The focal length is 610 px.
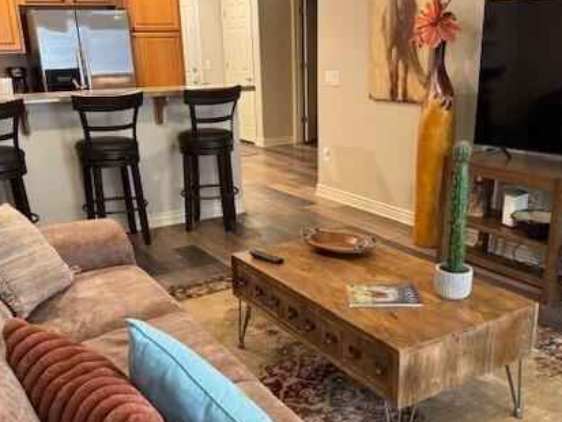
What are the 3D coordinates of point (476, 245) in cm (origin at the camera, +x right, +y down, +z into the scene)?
(133, 24, 411)

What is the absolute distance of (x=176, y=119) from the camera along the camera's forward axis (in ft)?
16.0

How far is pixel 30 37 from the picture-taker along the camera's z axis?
6825 mm

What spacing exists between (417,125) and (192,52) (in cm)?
544

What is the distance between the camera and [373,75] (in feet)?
16.3

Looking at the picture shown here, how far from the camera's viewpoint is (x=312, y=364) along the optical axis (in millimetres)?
2685

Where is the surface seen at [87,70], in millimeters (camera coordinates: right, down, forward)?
(-2135, -1548, 6899)

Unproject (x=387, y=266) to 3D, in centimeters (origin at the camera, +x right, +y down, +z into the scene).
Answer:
(44, 23, 251)

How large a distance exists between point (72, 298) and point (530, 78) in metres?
2.74

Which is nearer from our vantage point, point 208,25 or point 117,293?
point 117,293

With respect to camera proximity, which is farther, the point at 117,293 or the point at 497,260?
the point at 497,260

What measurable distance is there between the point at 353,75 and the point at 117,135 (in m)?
2.04

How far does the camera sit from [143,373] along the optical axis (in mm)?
1118

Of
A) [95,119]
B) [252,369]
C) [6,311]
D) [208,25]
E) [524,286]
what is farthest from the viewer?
[208,25]

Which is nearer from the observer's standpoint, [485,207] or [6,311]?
[6,311]

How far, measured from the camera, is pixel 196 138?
178 inches

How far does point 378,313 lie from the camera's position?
2073 mm

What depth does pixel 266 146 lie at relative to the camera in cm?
869

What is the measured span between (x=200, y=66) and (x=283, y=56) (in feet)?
4.81

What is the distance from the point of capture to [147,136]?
15.7 feet

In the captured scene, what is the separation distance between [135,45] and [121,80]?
1.48 feet

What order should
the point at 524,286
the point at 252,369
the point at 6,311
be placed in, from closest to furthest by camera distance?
the point at 6,311 < the point at 252,369 < the point at 524,286

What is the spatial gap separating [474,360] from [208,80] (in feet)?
26.4
